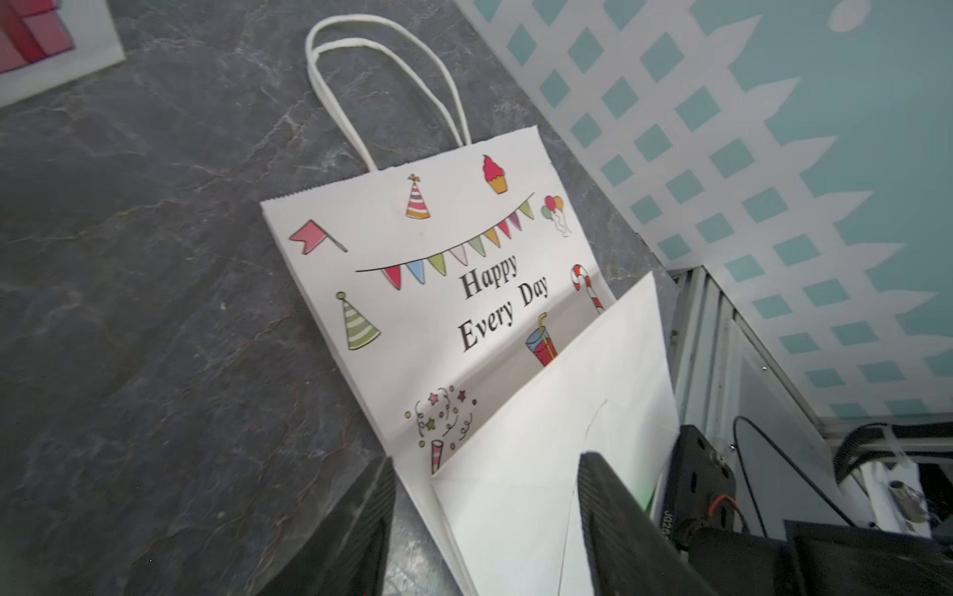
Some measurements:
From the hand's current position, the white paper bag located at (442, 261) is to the left.
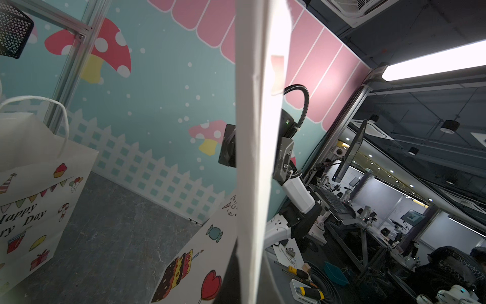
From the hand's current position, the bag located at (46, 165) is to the left.
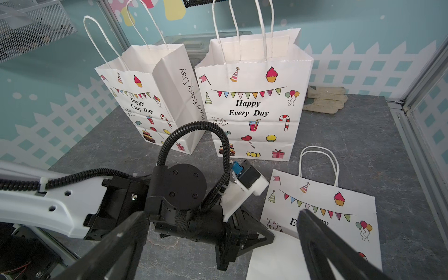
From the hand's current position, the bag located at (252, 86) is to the right.
